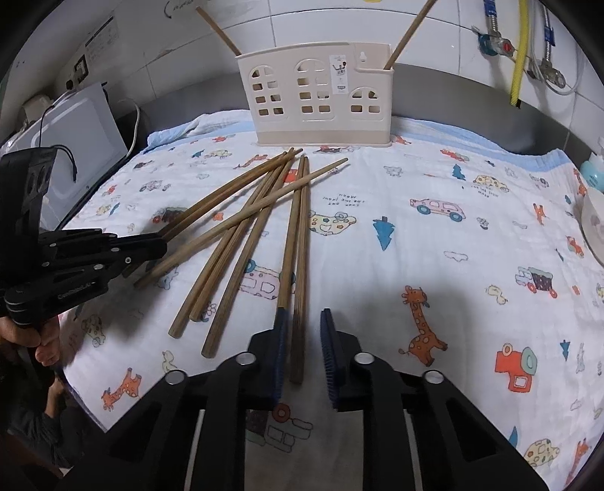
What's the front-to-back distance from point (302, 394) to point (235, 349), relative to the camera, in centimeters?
2.0
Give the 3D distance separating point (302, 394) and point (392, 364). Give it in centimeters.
5.2
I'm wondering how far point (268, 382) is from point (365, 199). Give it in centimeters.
17.4
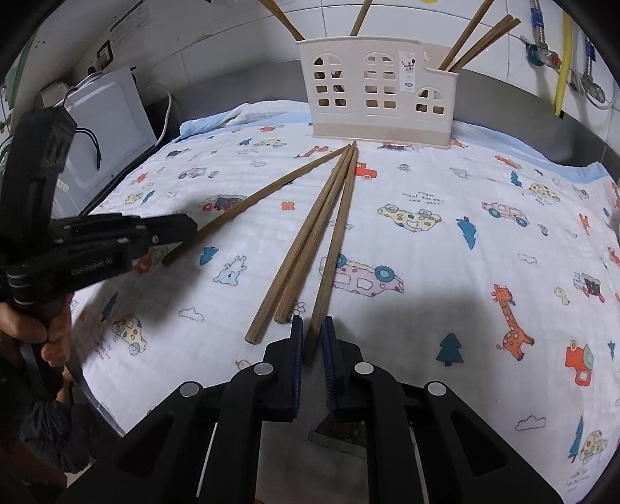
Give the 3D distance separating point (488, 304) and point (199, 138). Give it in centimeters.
50.8
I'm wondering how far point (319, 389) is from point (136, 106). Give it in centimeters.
62.9
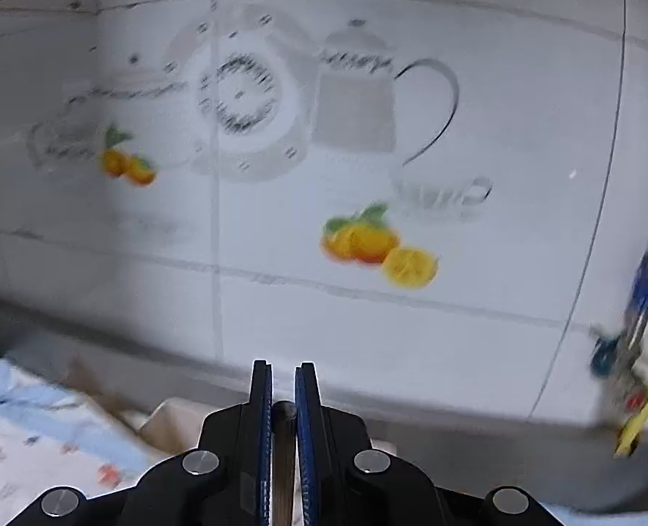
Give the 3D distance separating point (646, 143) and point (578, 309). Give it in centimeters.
15.5
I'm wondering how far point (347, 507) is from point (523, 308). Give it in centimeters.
33.8
